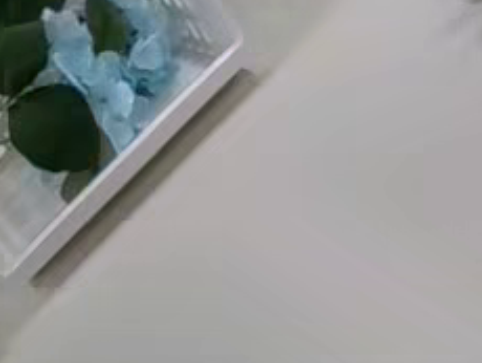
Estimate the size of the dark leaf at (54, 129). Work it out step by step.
Actual size: about 8.7 cm
Edges: (9, 129), (97, 129)
Size in pixels = 97 - 9 = 88 px
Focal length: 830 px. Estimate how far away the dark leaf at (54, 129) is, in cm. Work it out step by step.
Depth = focal length * actual size / size in pixels = 830 * 8.7 / 88 = 82.1 cm
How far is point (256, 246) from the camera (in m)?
0.641
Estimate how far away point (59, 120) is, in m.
0.819
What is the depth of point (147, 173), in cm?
81.1
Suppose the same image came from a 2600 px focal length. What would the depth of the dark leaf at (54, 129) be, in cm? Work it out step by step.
Depth = focal length * actual size / size in pixels = 2600 * 8.7 / 88 = 257.0 cm
